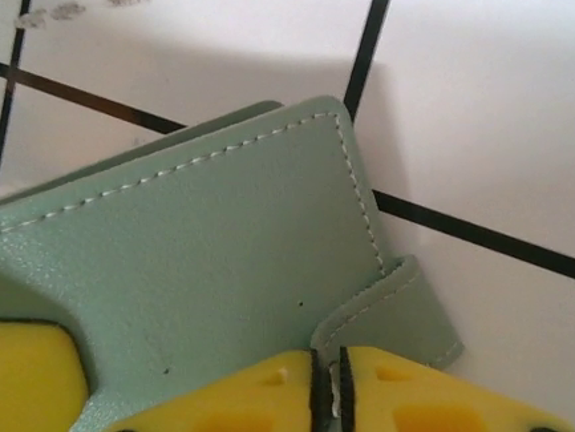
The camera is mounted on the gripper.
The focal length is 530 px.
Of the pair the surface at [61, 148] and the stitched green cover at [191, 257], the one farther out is the surface at [61, 148].
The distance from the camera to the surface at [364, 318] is 100 mm.
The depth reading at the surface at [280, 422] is 68 mm.
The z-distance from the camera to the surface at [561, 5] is 93 mm.
